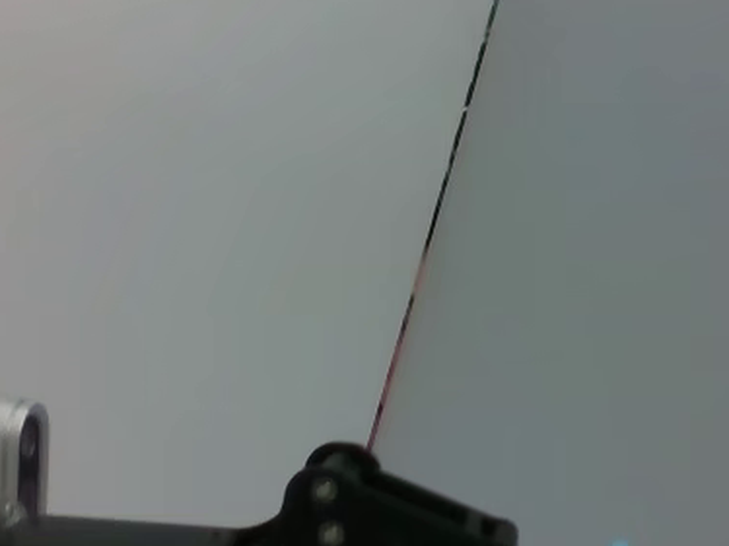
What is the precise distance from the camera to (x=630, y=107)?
0.74 meters

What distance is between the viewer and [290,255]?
84.7 cm

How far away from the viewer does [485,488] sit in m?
0.74

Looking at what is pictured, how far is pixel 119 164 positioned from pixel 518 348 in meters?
0.29

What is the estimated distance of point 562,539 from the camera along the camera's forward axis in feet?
2.19

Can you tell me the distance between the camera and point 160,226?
0.80 meters

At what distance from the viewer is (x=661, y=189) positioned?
2.280 feet

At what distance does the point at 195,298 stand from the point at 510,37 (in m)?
0.31

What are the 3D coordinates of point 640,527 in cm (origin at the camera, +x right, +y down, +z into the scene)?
(14.7, 13.6, 61.9)

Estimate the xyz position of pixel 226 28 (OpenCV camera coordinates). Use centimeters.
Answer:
(-9.4, -16.7, 81.8)

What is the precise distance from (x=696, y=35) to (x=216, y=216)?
0.34m

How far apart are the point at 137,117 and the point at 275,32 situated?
11.8cm

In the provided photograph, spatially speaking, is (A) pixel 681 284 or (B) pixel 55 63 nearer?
(A) pixel 681 284

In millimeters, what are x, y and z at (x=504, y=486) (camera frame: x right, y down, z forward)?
(87, 133, 726)

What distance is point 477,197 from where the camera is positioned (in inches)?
33.91

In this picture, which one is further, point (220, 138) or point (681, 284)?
point (220, 138)

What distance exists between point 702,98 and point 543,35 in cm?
19.2

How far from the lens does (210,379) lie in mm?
819

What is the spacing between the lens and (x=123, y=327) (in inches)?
31.09

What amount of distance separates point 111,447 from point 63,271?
120mm
